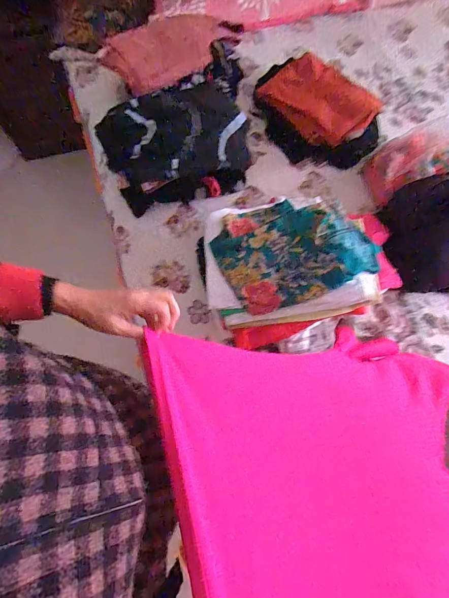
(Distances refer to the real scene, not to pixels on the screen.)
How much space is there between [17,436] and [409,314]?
2.599 feet

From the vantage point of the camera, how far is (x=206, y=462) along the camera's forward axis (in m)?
0.482

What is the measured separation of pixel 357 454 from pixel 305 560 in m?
0.166

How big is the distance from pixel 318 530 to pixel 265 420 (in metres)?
0.162

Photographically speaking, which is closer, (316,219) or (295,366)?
(295,366)

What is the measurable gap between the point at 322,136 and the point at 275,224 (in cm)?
37.9

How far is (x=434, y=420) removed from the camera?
538 mm

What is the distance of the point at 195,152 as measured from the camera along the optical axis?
0.774 metres

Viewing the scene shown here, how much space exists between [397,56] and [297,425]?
1196mm

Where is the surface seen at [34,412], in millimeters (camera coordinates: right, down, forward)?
(-127, 77, 221)

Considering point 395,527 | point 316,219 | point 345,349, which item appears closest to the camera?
point 395,527

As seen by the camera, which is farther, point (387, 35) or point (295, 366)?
point (387, 35)

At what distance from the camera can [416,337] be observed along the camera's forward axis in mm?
747

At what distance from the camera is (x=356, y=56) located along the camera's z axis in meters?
1.066

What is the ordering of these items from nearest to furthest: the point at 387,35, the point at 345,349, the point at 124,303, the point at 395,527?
the point at 124,303 < the point at 395,527 < the point at 345,349 < the point at 387,35

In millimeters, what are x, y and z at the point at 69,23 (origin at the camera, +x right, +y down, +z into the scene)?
(-493, -878, 1046)

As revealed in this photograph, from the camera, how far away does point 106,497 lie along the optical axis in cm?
25.1

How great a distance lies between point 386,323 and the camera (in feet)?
2.478

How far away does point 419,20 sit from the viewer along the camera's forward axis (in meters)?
1.075

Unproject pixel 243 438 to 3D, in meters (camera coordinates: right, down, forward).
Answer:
(0.029, 0.215, 0.506)

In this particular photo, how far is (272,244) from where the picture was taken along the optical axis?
70.0 centimetres

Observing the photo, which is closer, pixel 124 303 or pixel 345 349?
pixel 124 303

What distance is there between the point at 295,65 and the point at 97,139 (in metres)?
0.598
